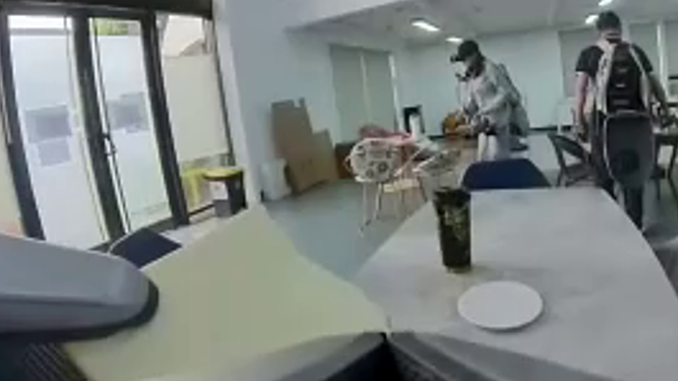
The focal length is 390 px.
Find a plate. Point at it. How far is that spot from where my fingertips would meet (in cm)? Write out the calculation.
Where the fingertips would meet: at (361, 332), depth ≈ 10.7 cm
Plate: at (500, 305), depth ≈ 66.9 cm
Ahead = object depth - fingertip depth = 66.9 - 10.7 = 56.2 cm
Right of the fingertips ≈ 21.7 cm
Down from the fingertips ≈ 23.2 cm
Distance = √(ahead² + right² + down²) = √(56.2² + 21.7² + 23.2²) = 64.6 cm
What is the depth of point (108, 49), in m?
3.362
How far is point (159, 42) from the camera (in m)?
3.946
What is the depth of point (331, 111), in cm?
625.8
